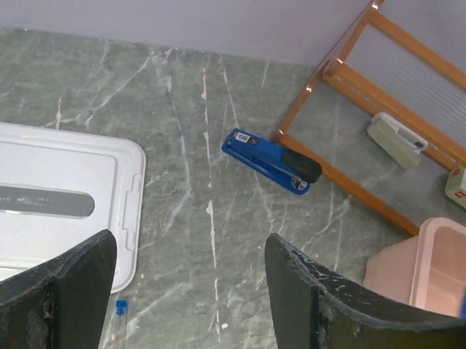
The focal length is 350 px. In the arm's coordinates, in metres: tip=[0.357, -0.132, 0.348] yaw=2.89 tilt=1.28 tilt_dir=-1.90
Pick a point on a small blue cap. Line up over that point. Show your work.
Small blue cap: pixel (122, 302)
Going straight down, the gripper lands at: (134, 304)
Offset right in the picture ≈ -0.016 m
Offset up in the picture ≈ 0.001 m
Picture right, in the arm's axes = (cos(yaw), sin(yaw)) = (cos(2.89), sin(2.89)) = (-0.969, 0.249)
Picture up, in the arm's axes = (-sin(yaw), cos(yaw)) = (-0.249, -0.969)
Move = offset right × picture right + offset up × picture up = -0.016 × (-0.969, 0.249) + 0.001 × (-0.249, -0.969) = (0.015, -0.005) m
Goal = tip + move = (0.357, -0.132) + (0.015, -0.005) = (0.372, -0.137) m
Length of the move = √(0.015² + (-0.005)²) = 0.016 m
Lined up before moving (within 0.02 m)? 0.016 < 0.02, so yes
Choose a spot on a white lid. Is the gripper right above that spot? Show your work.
White lid: pixel (42, 185)
Going straight down, the gripper lands at: (134, 304)
Offset right in the picture ≈ -0.131 m
Offset up in the picture ≈ 0.143 m
Picture right, in the arm's axes = (cos(yaw), sin(yaw)) = (cos(2.89), sin(2.89)) = (-0.969, 0.249)
Picture up, in the arm's axes = (-sin(yaw), cos(yaw)) = (-0.249, -0.969)
Move = offset right × picture right + offset up × picture up = -0.131 × (-0.969, 0.249) + 0.143 × (-0.249, -0.969) = (0.091, -0.171) m
Goal = tip + move = (0.357, -0.132) + (0.091, -0.171) = (0.448, -0.303) m
Length of the move = √(0.091² + (-0.171)²) = 0.194 m
Lined up (within 0.02 m)? 0.194 ≥ 0.02, so no
